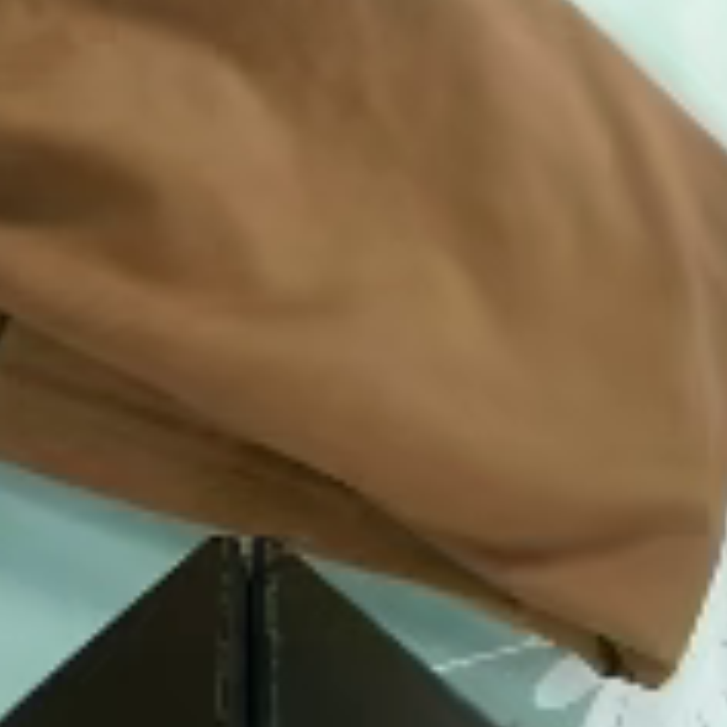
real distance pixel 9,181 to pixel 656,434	0.219 meters
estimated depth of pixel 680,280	0.475 meters
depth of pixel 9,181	0.318 meters
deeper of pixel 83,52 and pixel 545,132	pixel 545,132
